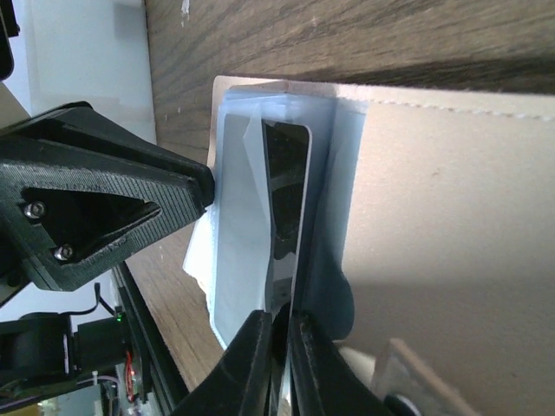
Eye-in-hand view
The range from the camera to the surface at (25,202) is 124 mm.
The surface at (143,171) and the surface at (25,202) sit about 46 mm from each other.
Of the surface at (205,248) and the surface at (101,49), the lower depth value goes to the surface at (205,248).
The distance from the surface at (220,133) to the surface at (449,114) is 84 mm.
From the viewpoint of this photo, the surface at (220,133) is 126 mm away.
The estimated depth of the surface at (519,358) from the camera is 56 mm.
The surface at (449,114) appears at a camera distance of 63 mm.
